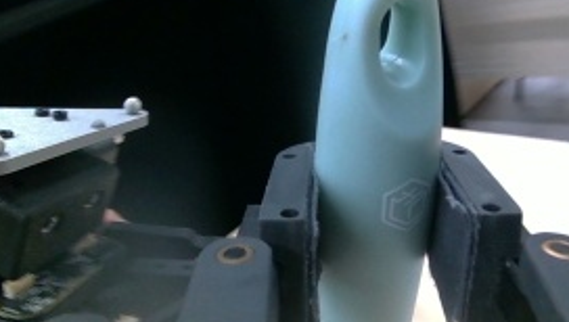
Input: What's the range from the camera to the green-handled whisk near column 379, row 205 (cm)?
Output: 8.7
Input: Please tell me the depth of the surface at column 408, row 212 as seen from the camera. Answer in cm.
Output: 8.8
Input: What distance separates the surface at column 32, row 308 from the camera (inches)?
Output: 6.2
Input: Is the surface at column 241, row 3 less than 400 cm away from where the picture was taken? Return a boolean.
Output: True
